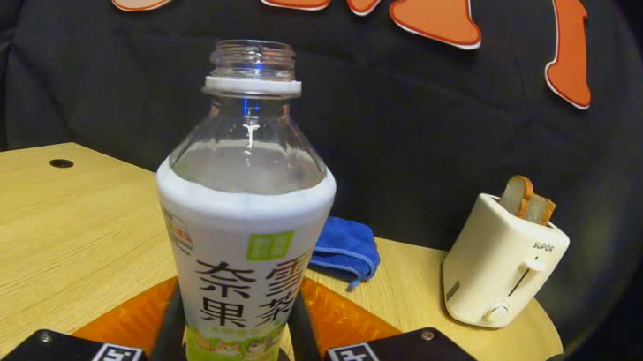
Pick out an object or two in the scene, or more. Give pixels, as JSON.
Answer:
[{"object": "uncapped plastic water bottle", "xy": [244, 229]}]

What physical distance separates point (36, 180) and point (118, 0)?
42.1 cm

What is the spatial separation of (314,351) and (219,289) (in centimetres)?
4.3

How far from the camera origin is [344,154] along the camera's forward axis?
0.425 metres

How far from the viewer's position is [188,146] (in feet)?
0.232

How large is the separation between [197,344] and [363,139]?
36.9 cm

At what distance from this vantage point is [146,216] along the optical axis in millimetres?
321

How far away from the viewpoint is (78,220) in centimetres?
24.7

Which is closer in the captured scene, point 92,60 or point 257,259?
point 257,259

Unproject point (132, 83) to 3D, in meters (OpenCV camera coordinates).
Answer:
(-0.344, -0.208, 0.410)

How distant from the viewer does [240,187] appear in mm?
64

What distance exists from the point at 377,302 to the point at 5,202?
1.618 ft

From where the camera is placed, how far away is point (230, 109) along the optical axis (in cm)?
7.0

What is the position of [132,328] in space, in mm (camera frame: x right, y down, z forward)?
(-62, 66, 74)

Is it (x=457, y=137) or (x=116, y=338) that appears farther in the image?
(x=457, y=137)

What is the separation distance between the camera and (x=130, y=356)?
0.054 m

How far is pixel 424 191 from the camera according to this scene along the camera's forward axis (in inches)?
17.31

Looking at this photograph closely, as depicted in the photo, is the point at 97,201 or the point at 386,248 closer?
the point at 97,201
